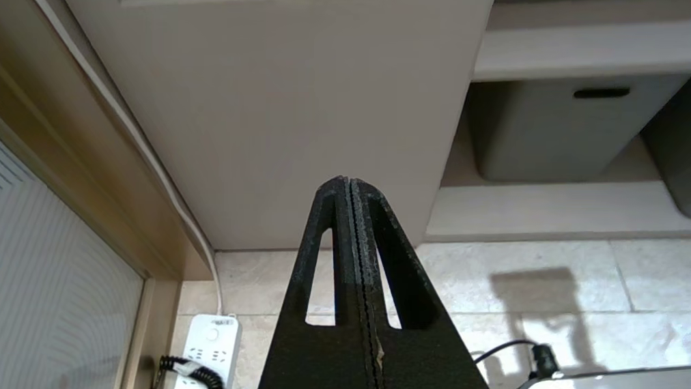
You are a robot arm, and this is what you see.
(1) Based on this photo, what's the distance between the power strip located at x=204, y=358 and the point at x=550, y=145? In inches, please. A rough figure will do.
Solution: They're about 28 in apart.
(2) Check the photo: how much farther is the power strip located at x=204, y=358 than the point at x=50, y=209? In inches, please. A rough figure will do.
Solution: Roughly 10 in.
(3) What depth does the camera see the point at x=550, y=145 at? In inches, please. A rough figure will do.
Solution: Depth: 32 in.
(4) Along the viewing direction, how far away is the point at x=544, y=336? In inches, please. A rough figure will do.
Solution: Estimated at 32 in.
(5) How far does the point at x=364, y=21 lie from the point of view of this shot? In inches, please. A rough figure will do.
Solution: About 18 in.
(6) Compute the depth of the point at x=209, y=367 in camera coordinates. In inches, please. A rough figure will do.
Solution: Somewhere near 30 in.
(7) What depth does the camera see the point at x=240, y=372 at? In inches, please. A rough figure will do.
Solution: Roughly 31 in from the viewpoint.
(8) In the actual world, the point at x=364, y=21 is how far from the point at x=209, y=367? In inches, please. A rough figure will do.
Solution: Somewhere around 24 in.
